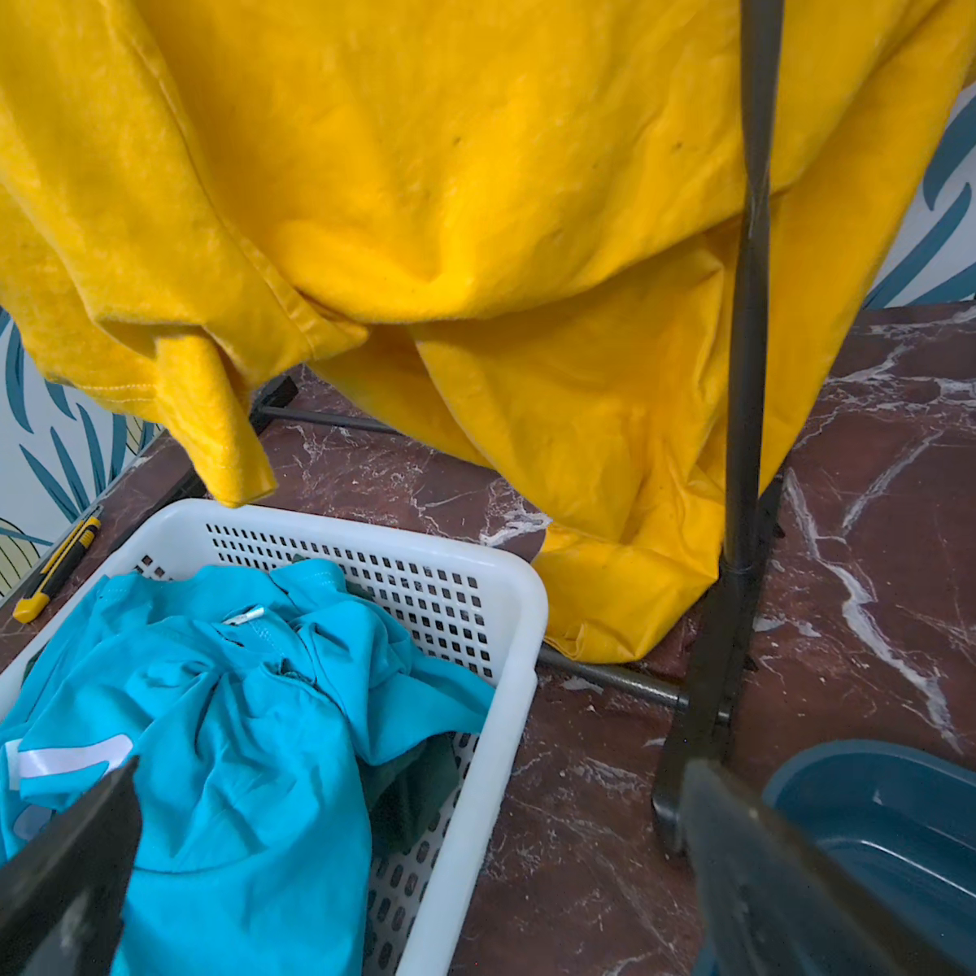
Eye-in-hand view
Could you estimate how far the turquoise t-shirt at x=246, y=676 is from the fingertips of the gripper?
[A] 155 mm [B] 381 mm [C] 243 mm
[C] 243 mm
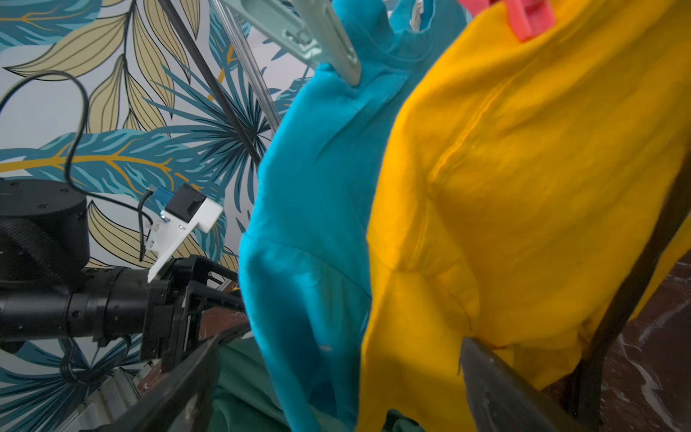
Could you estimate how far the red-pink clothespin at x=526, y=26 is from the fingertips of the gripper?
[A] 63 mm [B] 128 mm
[B] 128 mm
